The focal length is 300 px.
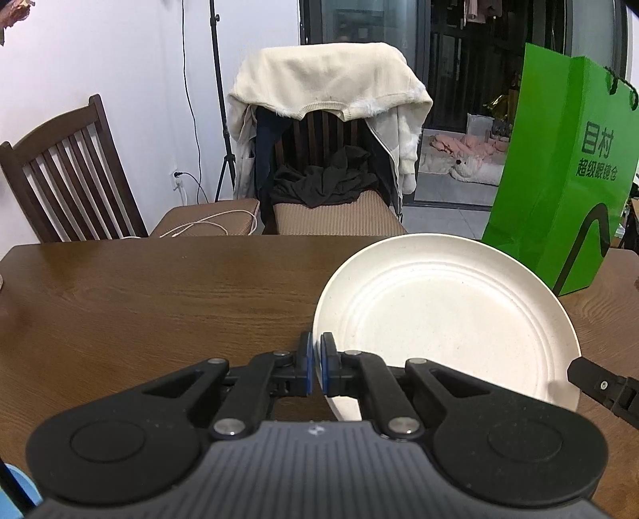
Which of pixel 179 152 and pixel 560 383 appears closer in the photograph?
pixel 560 383

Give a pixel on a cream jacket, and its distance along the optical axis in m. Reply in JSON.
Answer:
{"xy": [328, 80], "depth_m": 0.842}

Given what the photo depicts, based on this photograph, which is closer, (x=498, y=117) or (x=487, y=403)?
(x=487, y=403)

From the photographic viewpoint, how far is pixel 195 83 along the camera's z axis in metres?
1.12

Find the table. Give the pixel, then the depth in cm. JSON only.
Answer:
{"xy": [139, 303], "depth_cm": 30.5}

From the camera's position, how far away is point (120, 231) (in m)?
0.84

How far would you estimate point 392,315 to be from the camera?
0.701ft

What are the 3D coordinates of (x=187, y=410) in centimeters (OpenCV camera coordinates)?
(-3.2, 3.5, 6.2)

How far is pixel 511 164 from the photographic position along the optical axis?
0.27 m

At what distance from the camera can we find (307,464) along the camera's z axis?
4.8cm

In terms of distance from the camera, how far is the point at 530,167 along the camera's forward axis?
0.23 metres

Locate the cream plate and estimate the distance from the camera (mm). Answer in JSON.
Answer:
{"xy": [447, 319], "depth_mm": 213}

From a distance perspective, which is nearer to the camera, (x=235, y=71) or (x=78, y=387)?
(x=78, y=387)

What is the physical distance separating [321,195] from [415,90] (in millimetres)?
487

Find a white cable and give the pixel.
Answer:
(190, 224)

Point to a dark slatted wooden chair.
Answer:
(67, 168)

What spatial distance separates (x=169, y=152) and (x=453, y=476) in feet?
4.82

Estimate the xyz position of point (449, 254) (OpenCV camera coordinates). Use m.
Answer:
(0.112, -0.010, 0.238)

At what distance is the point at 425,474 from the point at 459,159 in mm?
2753

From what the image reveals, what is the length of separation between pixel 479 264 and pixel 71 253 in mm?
588

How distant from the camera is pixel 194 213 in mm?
1009

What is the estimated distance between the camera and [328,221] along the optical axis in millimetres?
882
